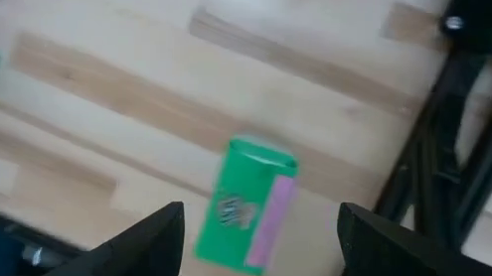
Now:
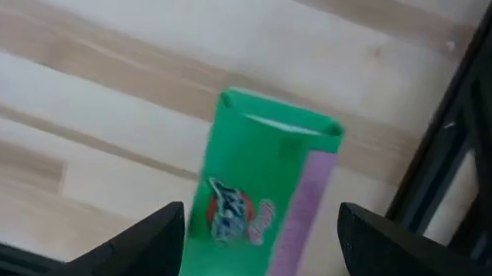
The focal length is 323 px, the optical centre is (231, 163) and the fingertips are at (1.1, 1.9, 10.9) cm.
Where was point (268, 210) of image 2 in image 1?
[252, 209]
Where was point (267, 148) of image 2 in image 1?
[251, 173]
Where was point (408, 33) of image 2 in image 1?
[373, 99]
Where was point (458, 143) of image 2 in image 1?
[407, 187]
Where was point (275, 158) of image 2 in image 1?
[255, 178]
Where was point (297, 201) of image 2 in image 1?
[270, 205]
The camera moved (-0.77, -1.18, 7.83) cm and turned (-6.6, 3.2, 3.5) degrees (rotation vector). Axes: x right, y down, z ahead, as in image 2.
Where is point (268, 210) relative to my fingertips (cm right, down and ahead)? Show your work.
Match in image 1: (252, 209)
Lens distortion: small
Corrected for the turn = (252, 209) rotated by (6.6, -3.2, -3.5) degrees = (235, 171)
Shift in y = 171 − 210 = -39 px
Pixels from centre = 171 − 163 = 8 px
Depth = (focal length × move down − pixels from centre × move ahead) ÷ shift = (323 × (-1.18) − 8 × 7.83) ÷ (-39) = (-381.14 − 62.64) ÷ (-39) = -443.78 ÷ (-39) = 11.4 cm
Right of the camera = (x − centre x) × depth ÷ focal length = (268 − 231) × 11.4 ÷ 323 = 1.3 cm
Down from the camera = (y − centre y) × depth ÷ focal length = (210 − 163) × 11.4 ÷ 323 = 1.7 cm
From the fingertips = (right, down, depth) − fingertips = (1.3, 1.7, 11.4) − (1.1, 1.9, 10.9) = (0.2, -0.2, 0.5) cm
If I closed now, would that point be between the fingertips? maybe
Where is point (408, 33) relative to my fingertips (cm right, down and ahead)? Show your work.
Match in image 1: (373, 99)
Lens distortion: small
Corrected for the turn = (373, 99) rotated by (6.6, -3.2, -3.5) degrees = (351, 53)
Shift in x = 351 − 408 = -57 px
Pixels from centre = 351 − 231 = 120 px
Depth = (focal length × move right − pixels from centre × move ahead) ÷ shift = (323 × (-0.77) − 120 × 7.83) ÷ (-57) = (-248.71 − 939.6) ÷ (-57) = -1188.31 ÷ (-57) = 20.8 cm
Right of the camera ≈ 11.5 cm
Down from the camera ≈ -8.5 cm
From the fingertips = (right, down, depth) − fingertips = (11.5, -8.5, 20.8) − (1.1, 1.9, 10.9) = (10.4, -10.4, 9.9) cm
If I closed now, would that point be between the fingertips? no
